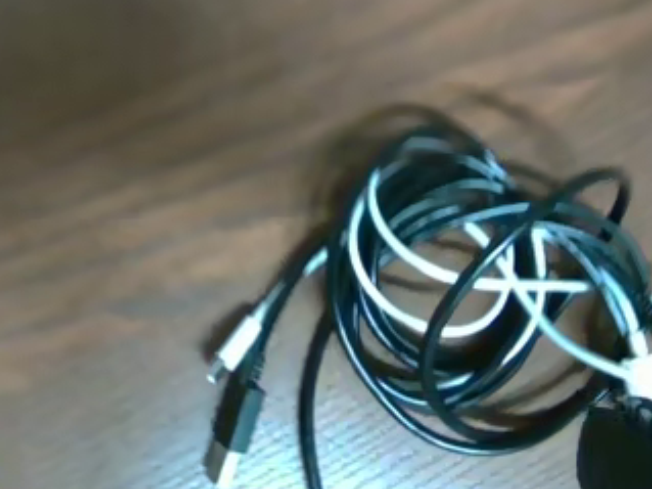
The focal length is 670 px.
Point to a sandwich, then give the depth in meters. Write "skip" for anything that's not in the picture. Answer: skip
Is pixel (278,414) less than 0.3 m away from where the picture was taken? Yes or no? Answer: yes
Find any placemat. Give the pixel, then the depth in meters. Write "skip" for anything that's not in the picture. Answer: skip
